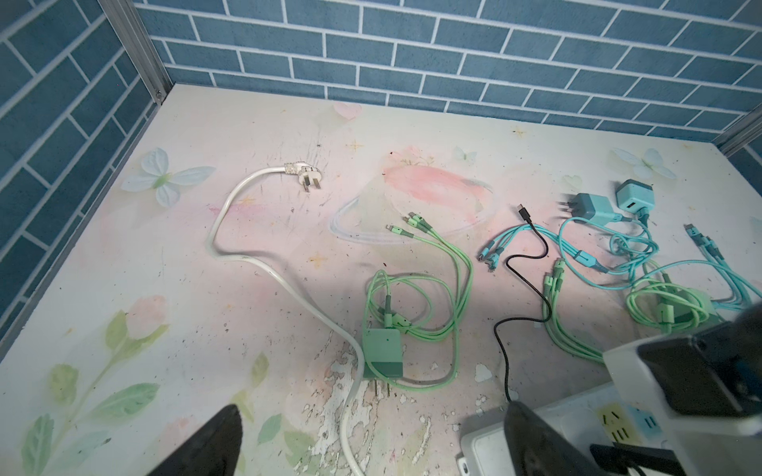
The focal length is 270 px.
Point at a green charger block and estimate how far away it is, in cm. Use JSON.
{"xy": [382, 341], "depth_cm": 27.7}
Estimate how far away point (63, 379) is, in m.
0.257
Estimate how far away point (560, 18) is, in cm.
43.5
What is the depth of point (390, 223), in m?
0.385
